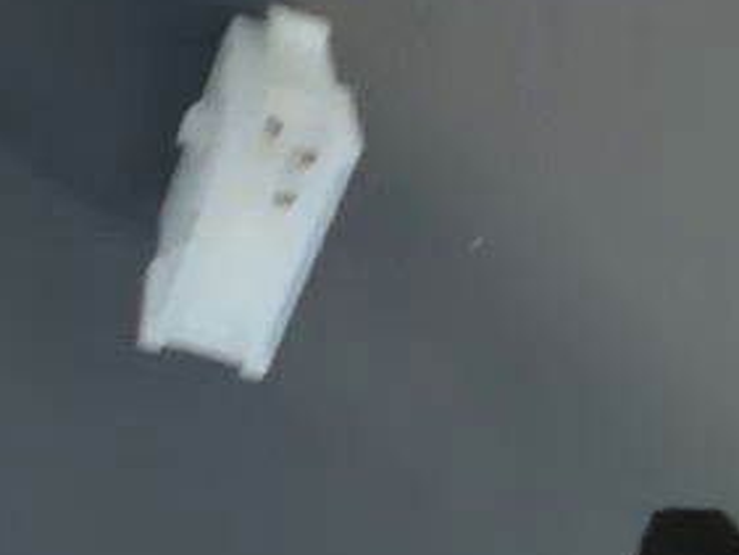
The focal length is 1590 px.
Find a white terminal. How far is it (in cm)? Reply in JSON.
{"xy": [272, 138], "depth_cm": 14.0}
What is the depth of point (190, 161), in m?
0.152
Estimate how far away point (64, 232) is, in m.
0.165
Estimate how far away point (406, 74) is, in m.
0.156
